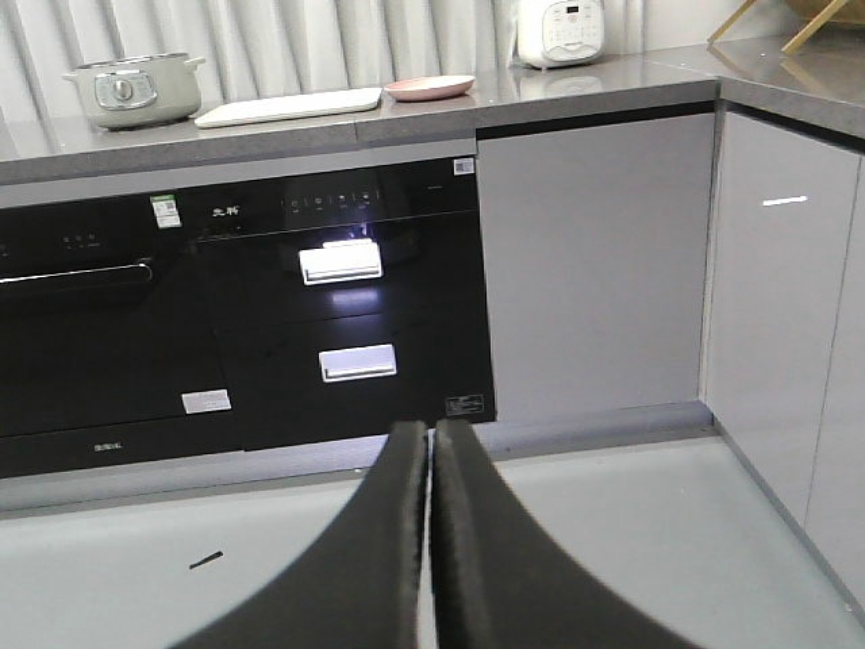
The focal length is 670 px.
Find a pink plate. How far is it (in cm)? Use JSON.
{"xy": [422, 88], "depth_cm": 137.1}
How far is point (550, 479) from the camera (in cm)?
152.3
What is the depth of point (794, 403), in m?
1.13
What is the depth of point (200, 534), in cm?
149.2
